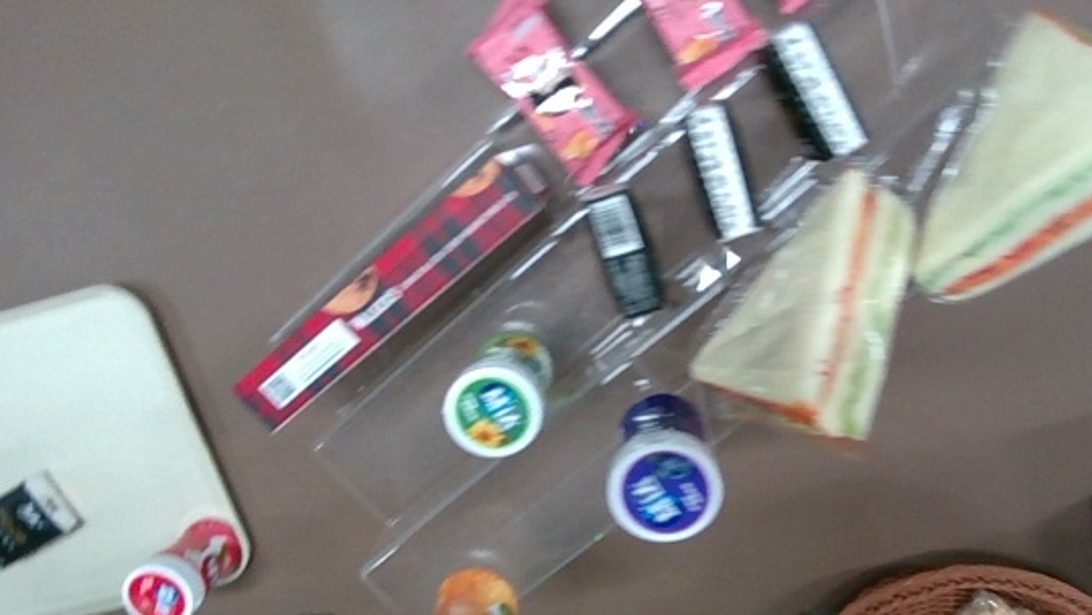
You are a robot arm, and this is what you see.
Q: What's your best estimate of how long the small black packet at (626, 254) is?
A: 0.070 meters.
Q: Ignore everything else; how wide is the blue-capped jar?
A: 0.052 meters.
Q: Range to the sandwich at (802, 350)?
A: 0.357 meters.
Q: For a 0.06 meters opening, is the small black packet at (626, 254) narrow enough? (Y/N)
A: Y.
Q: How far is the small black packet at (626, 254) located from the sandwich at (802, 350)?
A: 0.132 meters.
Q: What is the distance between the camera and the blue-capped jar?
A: 0.388 meters.
